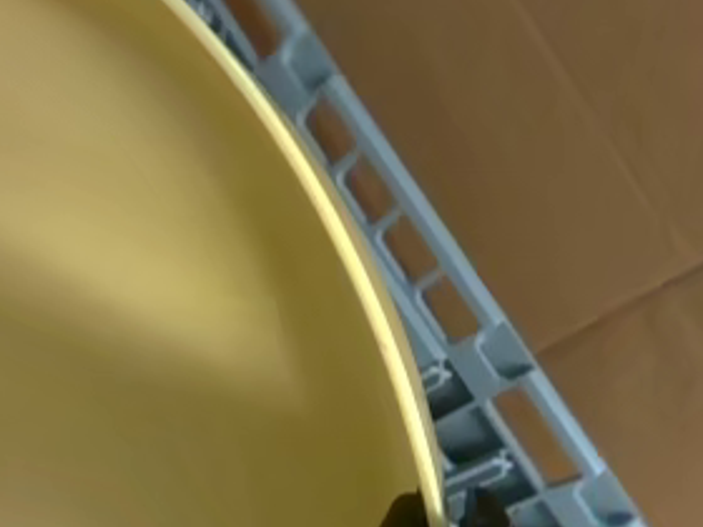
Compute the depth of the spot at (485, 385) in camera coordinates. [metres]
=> 0.444 metres
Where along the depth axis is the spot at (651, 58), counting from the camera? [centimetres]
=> 42.5 centimetres
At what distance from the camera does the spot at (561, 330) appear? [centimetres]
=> 50.0 centimetres
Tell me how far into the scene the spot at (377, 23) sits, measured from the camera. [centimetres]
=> 52.5 centimetres
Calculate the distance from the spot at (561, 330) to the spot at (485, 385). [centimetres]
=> 8.3 centimetres
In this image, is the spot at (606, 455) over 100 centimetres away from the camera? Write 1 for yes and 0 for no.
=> 0
